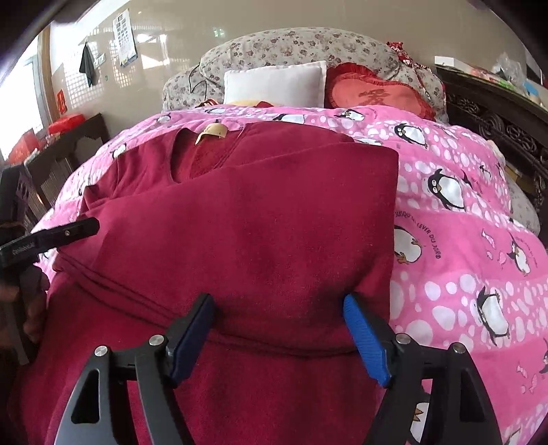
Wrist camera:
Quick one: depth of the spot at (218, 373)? 9.2 cm
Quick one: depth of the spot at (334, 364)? 9.0 cm
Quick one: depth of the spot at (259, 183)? 15.5 cm
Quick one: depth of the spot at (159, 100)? 102.7 cm
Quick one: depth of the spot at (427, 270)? 12.1 cm
